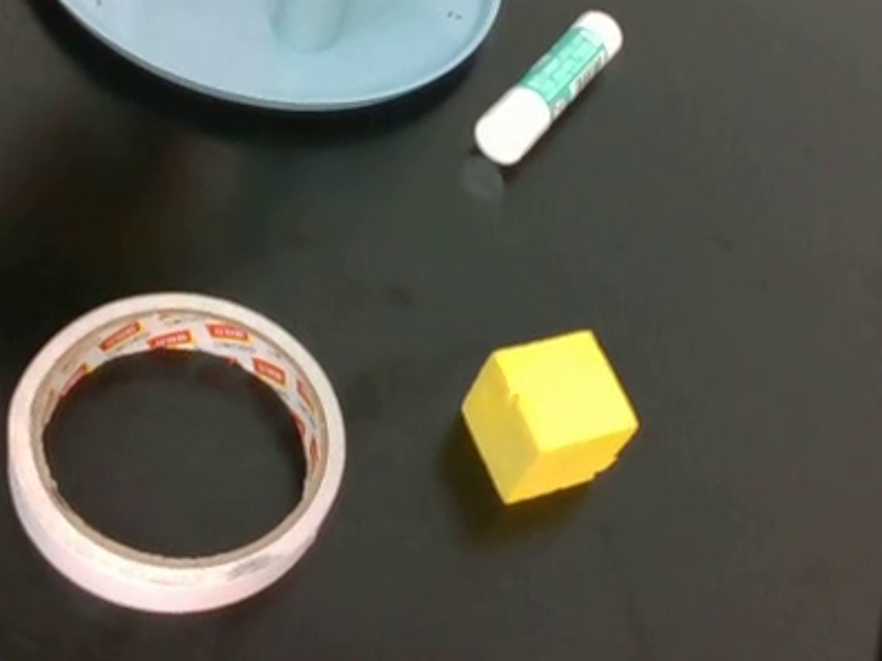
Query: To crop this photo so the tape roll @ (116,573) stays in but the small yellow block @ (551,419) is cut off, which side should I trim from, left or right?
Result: right
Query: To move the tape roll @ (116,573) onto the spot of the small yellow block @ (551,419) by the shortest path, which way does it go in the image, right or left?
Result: right
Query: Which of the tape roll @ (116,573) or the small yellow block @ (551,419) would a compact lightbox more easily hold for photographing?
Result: the small yellow block
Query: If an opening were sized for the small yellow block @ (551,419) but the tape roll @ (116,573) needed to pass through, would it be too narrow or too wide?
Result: too narrow
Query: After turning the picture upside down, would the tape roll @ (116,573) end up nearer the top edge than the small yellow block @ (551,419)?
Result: yes
